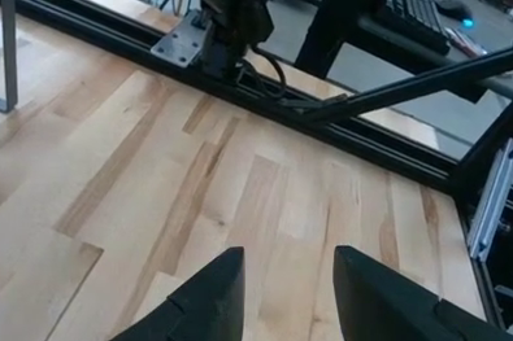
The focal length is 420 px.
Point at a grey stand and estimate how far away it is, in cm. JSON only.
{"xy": [505, 164], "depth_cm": 50.6}
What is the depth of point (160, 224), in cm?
36.2
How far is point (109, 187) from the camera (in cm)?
37.3
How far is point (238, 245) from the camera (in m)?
0.38
